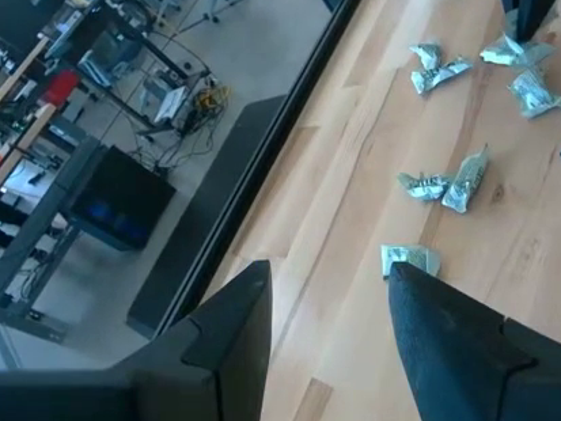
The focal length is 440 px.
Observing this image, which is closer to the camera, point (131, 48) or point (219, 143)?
point (219, 143)

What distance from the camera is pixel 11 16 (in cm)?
279.8

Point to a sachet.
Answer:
(412, 257)

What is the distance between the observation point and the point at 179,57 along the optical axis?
12.301ft

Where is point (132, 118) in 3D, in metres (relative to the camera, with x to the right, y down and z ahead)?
(-1.196, -0.744, 3.576)

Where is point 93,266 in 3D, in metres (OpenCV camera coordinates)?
(-1.304, 0.392, 3.098)

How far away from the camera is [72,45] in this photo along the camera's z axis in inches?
118.27

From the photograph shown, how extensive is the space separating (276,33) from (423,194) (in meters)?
3.091

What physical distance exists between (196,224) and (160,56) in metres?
1.755

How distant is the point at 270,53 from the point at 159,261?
1595 mm

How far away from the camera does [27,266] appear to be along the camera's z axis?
2.993 m

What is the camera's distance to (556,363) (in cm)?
5.9

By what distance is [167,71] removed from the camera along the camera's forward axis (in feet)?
11.851

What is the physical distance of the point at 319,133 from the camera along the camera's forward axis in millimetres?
489

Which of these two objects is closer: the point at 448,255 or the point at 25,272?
the point at 448,255

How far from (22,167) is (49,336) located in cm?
113.7

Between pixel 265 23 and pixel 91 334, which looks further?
pixel 265 23

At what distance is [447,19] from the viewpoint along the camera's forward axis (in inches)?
17.39
